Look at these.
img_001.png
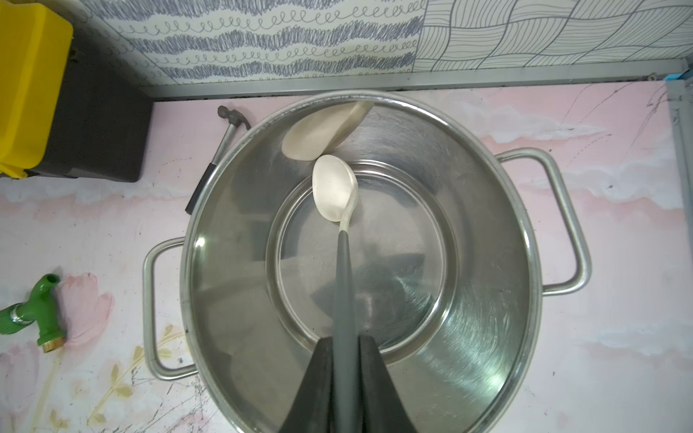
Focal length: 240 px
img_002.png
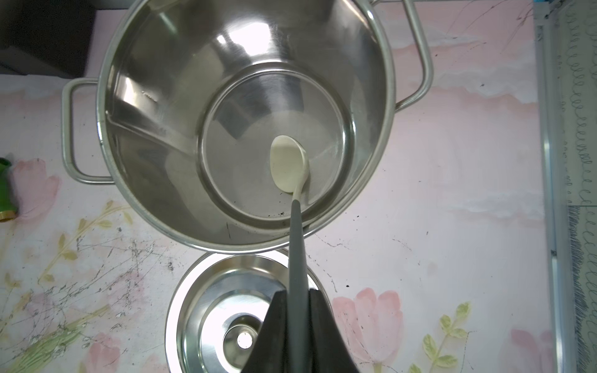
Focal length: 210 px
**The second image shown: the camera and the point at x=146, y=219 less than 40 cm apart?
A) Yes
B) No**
A) Yes

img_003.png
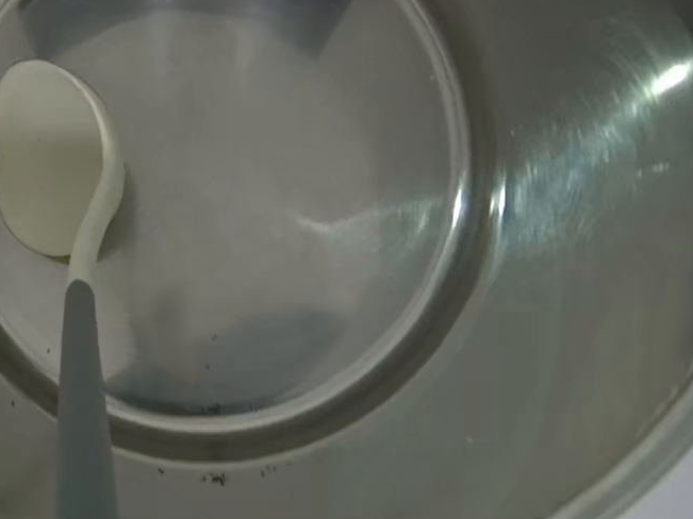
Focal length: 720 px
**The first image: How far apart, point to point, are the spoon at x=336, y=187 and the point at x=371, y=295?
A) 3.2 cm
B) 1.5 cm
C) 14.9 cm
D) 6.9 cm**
C) 14.9 cm

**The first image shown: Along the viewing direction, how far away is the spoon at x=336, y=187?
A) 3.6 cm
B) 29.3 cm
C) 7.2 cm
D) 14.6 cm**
B) 29.3 cm

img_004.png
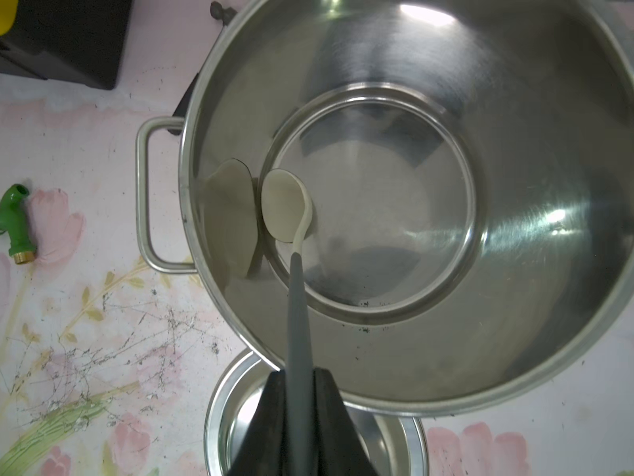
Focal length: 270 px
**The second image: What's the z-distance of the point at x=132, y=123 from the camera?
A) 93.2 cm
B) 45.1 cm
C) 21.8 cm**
C) 21.8 cm

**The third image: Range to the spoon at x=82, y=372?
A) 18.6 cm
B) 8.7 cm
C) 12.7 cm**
C) 12.7 cm

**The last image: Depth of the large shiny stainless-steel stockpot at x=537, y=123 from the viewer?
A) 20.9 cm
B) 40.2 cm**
A) 20.9 cm

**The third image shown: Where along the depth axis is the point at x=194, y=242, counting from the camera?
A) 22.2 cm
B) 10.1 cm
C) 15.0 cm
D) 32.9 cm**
D) 32.9 cm

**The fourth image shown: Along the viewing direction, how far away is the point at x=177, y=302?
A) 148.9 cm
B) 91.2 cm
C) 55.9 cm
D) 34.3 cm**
D) 34.3 cm

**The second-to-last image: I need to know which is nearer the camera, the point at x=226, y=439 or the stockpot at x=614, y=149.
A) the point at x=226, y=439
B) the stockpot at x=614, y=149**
B) the stockpot at x=614, y=149

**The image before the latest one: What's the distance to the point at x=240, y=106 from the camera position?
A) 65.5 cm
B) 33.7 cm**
B) 33.7 cm

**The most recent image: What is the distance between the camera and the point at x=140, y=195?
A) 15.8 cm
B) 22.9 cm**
A) 15.8 cm

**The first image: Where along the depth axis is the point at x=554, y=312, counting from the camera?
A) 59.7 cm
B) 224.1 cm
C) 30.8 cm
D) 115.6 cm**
C) 30.8 cm

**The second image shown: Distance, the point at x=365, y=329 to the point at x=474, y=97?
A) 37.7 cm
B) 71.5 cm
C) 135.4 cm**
A) 37.7 cm

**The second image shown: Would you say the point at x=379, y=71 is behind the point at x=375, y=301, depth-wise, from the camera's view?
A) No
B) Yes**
A) No

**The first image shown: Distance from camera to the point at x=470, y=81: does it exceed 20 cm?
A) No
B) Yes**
B) Yes

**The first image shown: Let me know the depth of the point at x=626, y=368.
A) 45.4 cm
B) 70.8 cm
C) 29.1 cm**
C) 29.1 cm

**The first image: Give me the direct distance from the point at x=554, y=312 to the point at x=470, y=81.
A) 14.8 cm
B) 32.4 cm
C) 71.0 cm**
B) 32.4 cm

